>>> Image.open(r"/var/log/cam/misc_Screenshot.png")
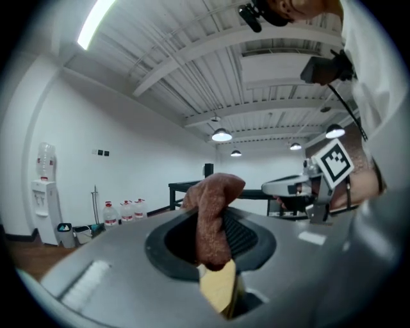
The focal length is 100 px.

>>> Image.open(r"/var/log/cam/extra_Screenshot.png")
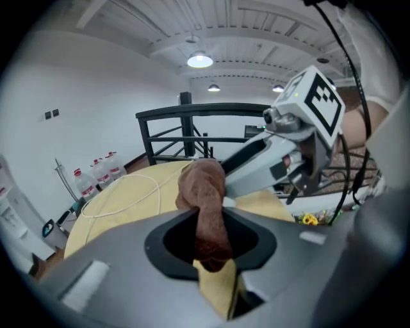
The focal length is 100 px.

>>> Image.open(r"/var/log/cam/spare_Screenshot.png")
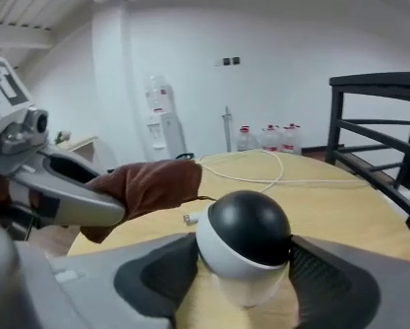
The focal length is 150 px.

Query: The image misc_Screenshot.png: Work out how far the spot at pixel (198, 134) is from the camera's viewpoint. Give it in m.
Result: The spot at pixel (198, 134) has a depth from the camera of 3.95 m.
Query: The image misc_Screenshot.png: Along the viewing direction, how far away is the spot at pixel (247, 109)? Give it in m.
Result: Seen from the camera, the spot at pixel (247, 109) lies at a depth of 2.17 m.
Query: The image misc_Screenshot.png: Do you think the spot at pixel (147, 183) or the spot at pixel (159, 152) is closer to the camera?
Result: For the spot at pixel (147, 183) versus the spot at pixel (159, 152), closer to the camera is the spot at pixel (147, 183).
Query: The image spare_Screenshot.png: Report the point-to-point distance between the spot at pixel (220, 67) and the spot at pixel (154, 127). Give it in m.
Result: The straight-line distance between the spot at pixel (220, 67) and the spot at pixel (154, 127) is 1.06 m.
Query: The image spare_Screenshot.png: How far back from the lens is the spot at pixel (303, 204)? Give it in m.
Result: The estimated depth of the spot at pixel (303, 204) from the camera is 0.21 m.
